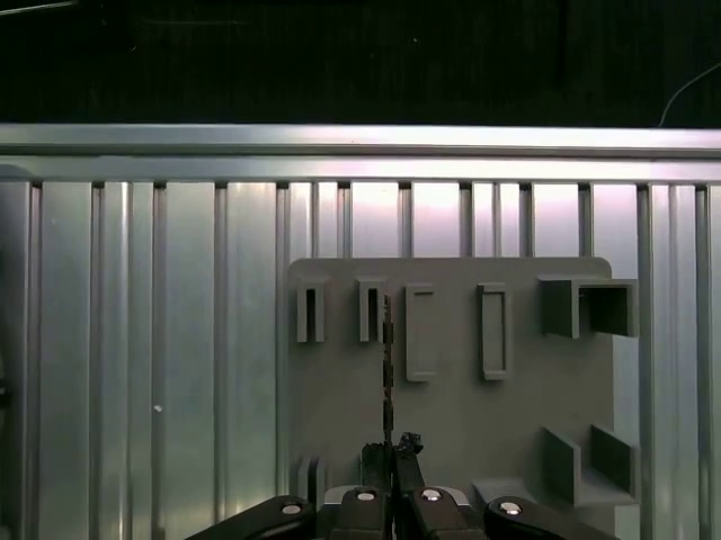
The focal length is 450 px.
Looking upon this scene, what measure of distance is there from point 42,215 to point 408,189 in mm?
236

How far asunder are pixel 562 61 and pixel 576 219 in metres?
1.05

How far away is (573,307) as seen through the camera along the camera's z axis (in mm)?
246

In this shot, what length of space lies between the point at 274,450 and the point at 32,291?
18.5 centimetres

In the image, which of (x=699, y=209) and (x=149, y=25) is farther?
(x=149, y=25)

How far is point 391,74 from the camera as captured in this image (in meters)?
1.10

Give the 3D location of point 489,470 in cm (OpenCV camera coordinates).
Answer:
(8.3, 12.4, 28.2)

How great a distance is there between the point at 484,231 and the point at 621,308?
0.09 meters

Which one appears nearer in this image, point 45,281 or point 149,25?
point 45,281

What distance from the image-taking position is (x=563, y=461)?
0.835 ft

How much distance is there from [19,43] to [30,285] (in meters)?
1.16

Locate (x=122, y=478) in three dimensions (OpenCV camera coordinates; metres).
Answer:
(-0.151, 0.130, 0.283)

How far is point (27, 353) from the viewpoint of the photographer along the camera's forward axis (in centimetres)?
27.9

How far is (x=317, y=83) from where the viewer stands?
1094 millimetres

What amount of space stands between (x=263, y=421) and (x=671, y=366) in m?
0.27

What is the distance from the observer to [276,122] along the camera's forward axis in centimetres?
108.9

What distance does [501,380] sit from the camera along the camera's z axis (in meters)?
0.28

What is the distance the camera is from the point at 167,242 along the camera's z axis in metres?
0.28

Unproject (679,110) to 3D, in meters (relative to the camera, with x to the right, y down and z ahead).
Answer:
(0.835, -0.431, 1.148)

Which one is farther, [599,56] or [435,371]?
[599,56]

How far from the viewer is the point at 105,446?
0.28 metres
